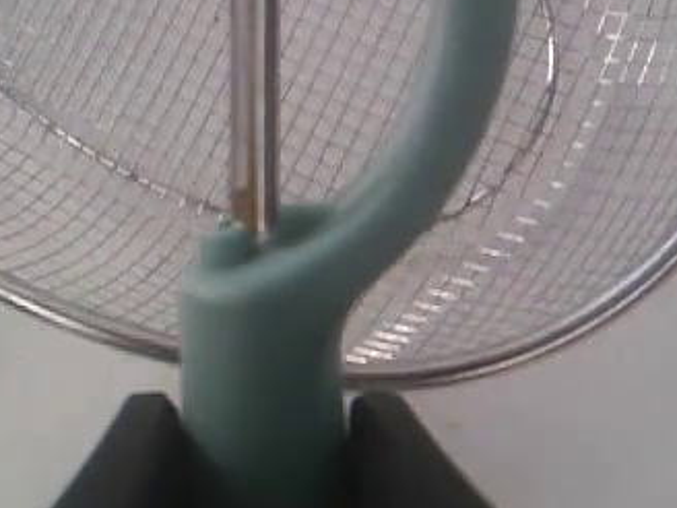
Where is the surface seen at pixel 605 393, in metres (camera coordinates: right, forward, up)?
(0.073, 0.290, -0.038)

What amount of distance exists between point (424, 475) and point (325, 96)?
8.77 inches

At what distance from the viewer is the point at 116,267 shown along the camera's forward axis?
0.31 metres

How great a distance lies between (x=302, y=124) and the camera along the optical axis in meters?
0.31

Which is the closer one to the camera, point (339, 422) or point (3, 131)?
point (339, 422)

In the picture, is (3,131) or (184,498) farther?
(3,131)

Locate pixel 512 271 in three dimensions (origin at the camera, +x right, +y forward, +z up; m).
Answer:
(0.049, 0.295, -0.005)

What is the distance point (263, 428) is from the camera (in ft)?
0.34

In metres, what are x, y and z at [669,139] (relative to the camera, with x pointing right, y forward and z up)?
(0.092, 0.296, 0.032)

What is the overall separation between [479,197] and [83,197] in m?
0.12

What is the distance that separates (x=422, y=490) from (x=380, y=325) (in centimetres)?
20.1

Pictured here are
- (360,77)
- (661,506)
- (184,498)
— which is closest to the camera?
(184,498)

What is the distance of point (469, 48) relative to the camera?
0.10 meters

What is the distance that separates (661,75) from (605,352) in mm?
81

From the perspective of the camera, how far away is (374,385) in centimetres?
23.1

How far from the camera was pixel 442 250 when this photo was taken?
0.969ft

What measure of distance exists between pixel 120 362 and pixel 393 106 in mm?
113

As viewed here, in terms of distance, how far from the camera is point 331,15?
312 mm

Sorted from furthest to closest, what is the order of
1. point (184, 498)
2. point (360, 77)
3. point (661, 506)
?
point (360, 77) > point (661, 506) > point (184, 498)

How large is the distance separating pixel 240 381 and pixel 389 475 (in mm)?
17

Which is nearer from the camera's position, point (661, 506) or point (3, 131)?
point (661, 506)

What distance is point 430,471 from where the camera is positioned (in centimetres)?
9.7

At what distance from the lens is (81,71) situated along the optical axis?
1.049 feet
